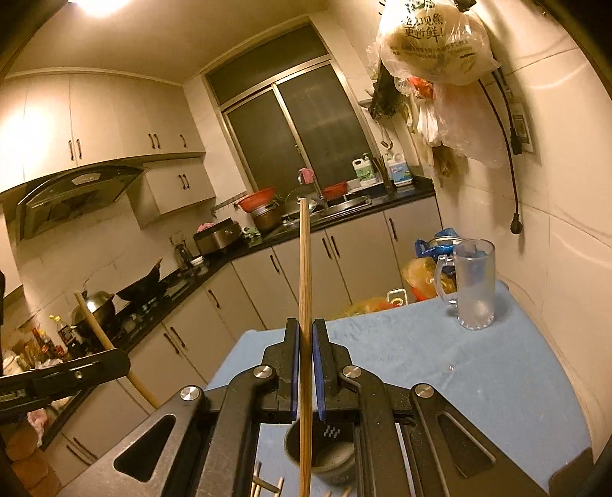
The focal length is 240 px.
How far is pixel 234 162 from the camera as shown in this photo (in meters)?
1.873

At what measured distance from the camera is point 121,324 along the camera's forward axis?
0.973 meters

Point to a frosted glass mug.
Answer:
[474,283]

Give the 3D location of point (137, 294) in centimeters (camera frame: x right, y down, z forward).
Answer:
(-90.9, 17.0, 106.9)

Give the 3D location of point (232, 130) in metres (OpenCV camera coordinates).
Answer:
(-0.632, -1.225, 1.829)

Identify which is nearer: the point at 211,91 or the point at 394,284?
the point at 394,284

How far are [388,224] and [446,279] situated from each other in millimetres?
632

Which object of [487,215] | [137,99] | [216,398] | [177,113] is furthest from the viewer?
[177,113]

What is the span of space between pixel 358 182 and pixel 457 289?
1597mm

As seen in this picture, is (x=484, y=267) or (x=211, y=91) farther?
(x=211, y=91)

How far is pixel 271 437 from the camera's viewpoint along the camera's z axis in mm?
308

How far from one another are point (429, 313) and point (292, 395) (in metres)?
0.467

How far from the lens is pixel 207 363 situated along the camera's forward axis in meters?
1.165

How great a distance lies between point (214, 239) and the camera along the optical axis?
5.092 ft

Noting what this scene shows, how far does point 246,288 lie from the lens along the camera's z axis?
169.9 centimetres

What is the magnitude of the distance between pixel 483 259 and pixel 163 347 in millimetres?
1219

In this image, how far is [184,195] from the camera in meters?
1.634

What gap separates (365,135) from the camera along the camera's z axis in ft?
5.352

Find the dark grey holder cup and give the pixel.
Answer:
[325,459]
